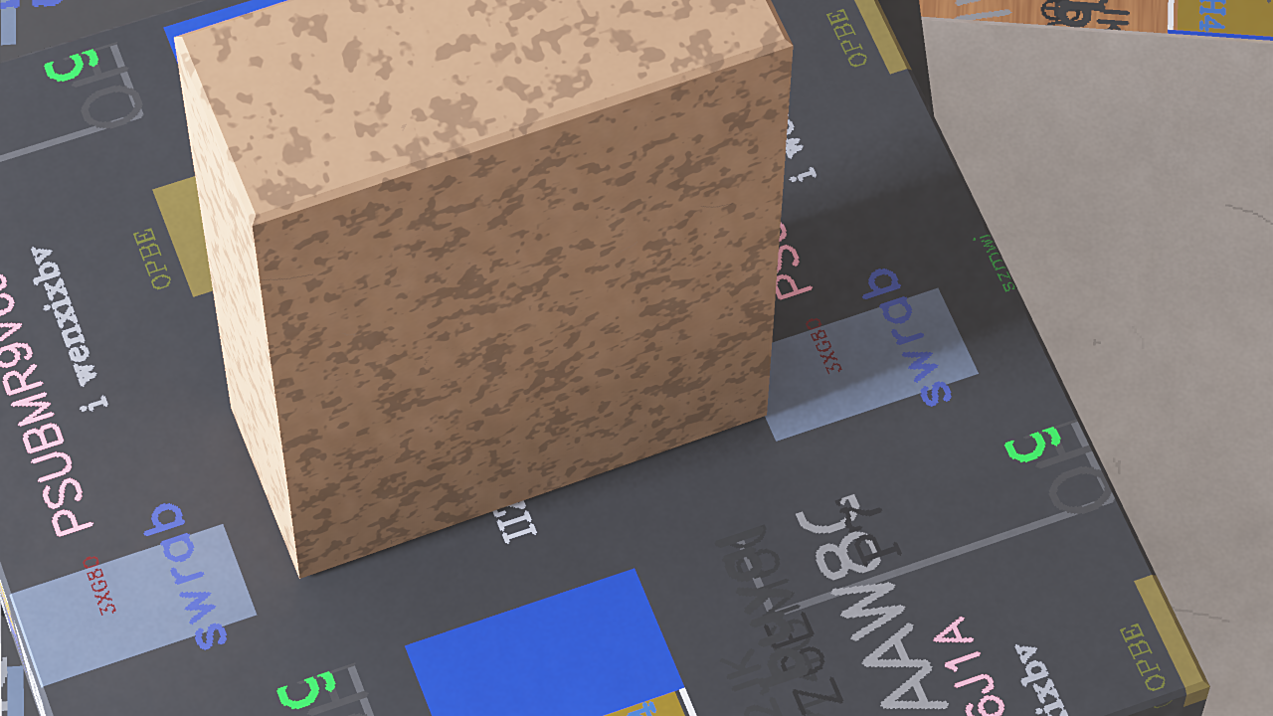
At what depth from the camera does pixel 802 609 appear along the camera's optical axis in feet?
1.958

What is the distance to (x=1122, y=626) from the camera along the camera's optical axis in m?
0.596

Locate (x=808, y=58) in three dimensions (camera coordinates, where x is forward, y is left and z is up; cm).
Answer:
(64.0, -2.5, 4.4)

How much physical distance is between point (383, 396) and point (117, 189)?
0.083m

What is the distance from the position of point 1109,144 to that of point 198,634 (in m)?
0.191

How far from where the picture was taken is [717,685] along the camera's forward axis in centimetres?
59.1

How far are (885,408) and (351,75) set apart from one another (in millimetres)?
118

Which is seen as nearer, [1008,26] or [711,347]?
[711,347]

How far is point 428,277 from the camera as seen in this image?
0.541 metres

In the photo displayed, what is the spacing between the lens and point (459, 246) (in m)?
0.538

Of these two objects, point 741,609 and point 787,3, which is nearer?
point 741,609

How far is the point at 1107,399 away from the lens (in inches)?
27.03

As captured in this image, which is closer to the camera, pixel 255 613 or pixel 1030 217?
pixel 255 613

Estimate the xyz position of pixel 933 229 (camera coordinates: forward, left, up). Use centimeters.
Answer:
(62.6, -4.2, 1.8)

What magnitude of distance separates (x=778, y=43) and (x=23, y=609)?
14.1 centimetres

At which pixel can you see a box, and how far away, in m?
(483,245), 0.540 m

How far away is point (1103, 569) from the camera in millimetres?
600

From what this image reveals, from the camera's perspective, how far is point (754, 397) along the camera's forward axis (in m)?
0.604
